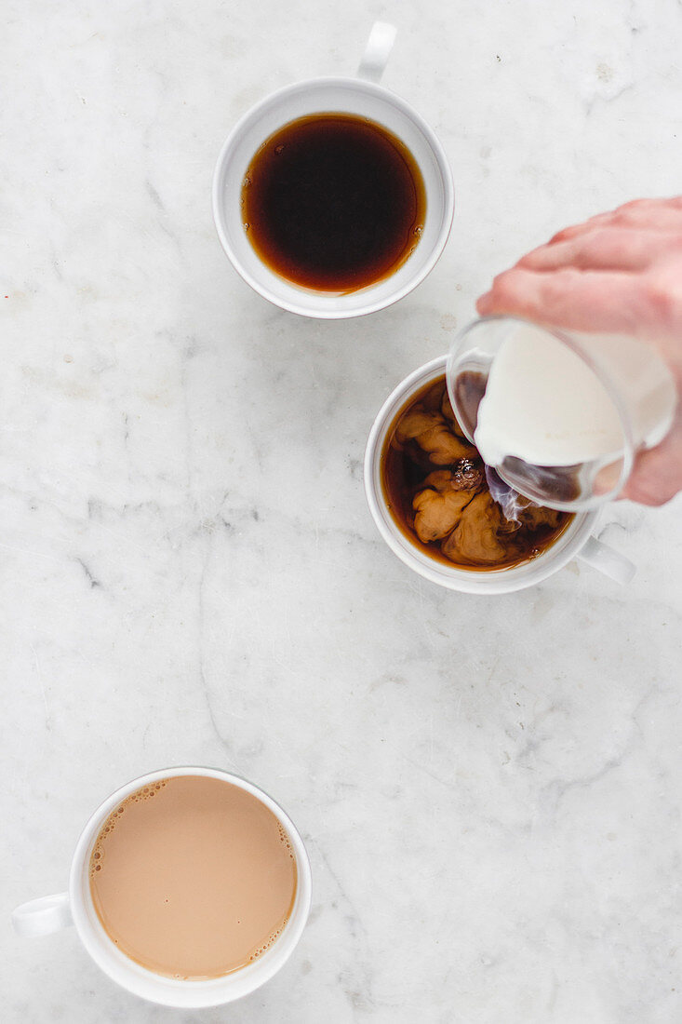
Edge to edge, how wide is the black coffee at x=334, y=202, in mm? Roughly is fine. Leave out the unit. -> 70
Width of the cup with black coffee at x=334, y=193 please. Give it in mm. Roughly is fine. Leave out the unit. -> 91
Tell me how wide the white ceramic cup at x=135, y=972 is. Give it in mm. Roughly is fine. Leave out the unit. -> 85
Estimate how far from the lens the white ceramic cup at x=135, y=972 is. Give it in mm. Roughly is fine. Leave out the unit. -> 474
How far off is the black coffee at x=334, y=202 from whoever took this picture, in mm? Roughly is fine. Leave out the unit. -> 493
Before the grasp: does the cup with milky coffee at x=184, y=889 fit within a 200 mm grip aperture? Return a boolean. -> True
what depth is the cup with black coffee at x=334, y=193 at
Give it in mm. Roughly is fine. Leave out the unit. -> 493
